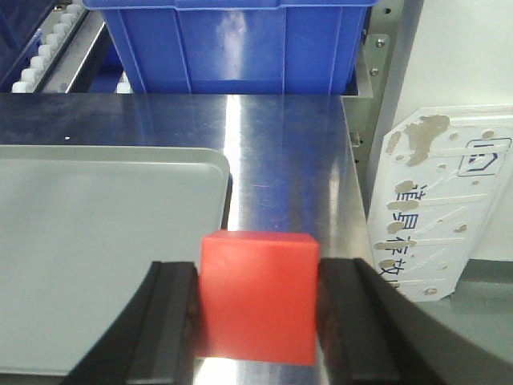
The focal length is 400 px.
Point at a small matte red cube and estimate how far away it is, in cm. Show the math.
Pixel: (258, 297)
Edges: (200, 294), (316, 300)
Apparent size = √((316 - 200)² + (300 - 294)²) = 116 px
Physical size ≈ 3.1 cm
Distance = focal length · physical size / apparent size = 400 · 3.1 / 116 = 10.7 cm
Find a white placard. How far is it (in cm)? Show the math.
Pixel: (449, 201)
Edges: (371, 202), (498, 202)
Apparent size = 498 - 371 = 127 px
Physical size ≈ 27.8 cm
Distance = focal length · physical size / apparent size = 400 · 27.8 / 127 = 87.6 cm
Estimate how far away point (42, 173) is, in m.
0.43
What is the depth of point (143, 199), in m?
0.40
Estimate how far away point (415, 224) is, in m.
0.91
